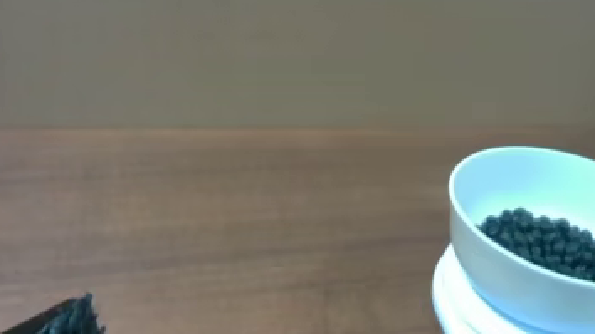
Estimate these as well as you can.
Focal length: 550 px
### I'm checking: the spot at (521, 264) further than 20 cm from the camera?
Yes.

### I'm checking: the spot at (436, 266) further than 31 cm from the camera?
Yes.

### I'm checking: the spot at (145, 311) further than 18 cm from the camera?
Yes.

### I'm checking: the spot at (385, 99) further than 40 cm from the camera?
Yes.

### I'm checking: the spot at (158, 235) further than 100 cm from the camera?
No.

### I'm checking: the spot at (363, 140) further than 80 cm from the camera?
No.

